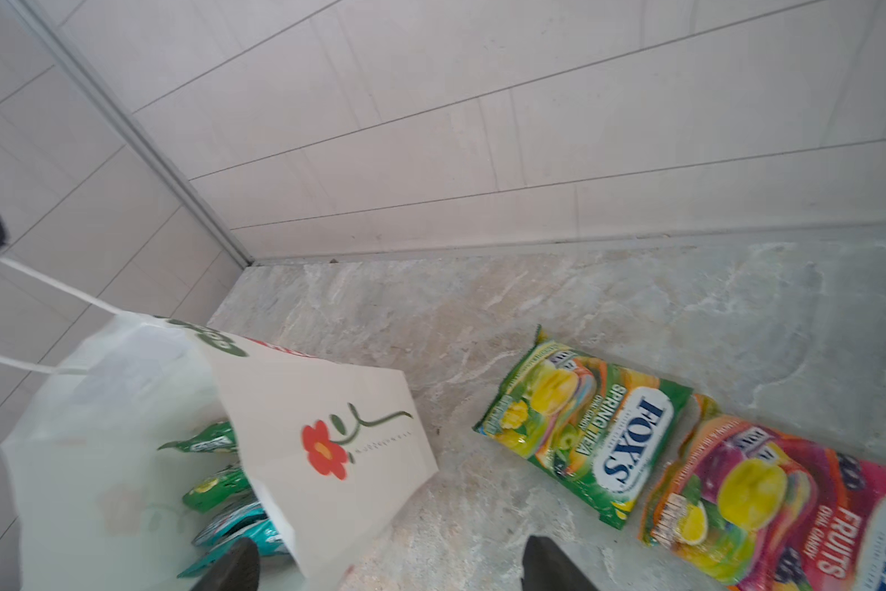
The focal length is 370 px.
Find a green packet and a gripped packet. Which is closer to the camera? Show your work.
Green packet: at (581, 414), depth: about 34.7 cm
Gripped packet: at (808, 526), depth: about 24.8 cm
Depths: 24.8 < 34.7
Closer to the camera: gripped packet
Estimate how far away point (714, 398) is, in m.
0.340
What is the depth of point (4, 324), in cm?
60.2
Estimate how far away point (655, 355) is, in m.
0.383
